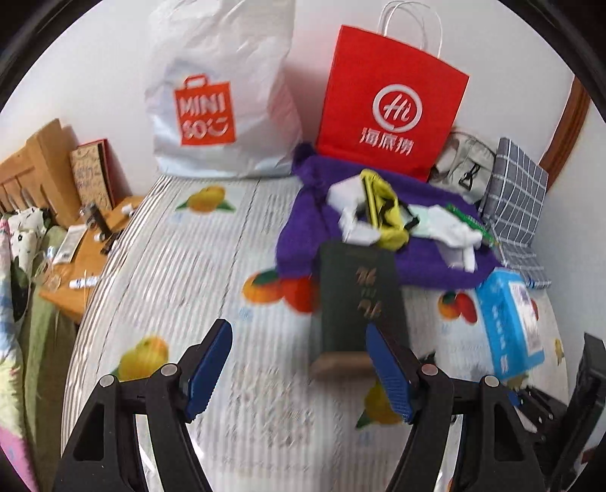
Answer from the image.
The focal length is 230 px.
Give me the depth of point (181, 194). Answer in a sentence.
From the viewpoint of this photo, point (181, 194) is 0.318 m away.
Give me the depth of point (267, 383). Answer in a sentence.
From the viewpoint of this photo, point (267, 383) is 0.192 m away.
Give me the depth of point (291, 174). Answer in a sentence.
From the viewpoint of this photo, point (291, 174) is 0.382 m away.
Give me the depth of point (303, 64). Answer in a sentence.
From the viewpoint of this photo, point (303, 64) is 0.321 m away.
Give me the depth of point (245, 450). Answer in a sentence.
From the viewpoint of this photo, point (245, 450) is 0.150 m away.
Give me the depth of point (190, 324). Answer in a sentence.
From the viewpoint of this photo, point (190, 324) is 0.213 m away.
